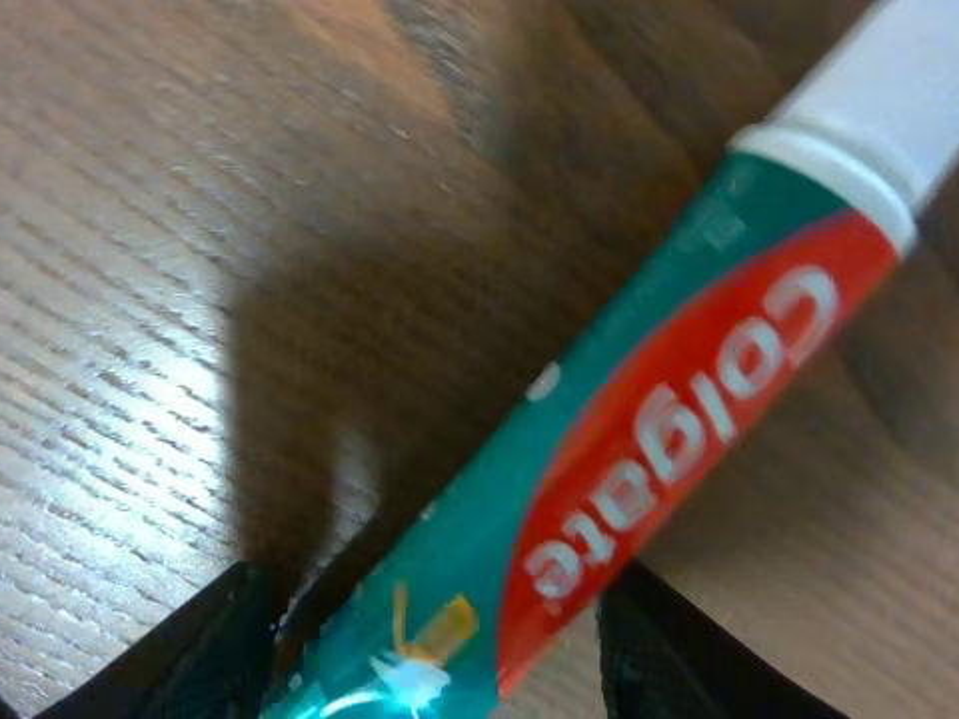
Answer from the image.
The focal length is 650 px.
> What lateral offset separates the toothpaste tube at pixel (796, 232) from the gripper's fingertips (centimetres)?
right 4.0 cm
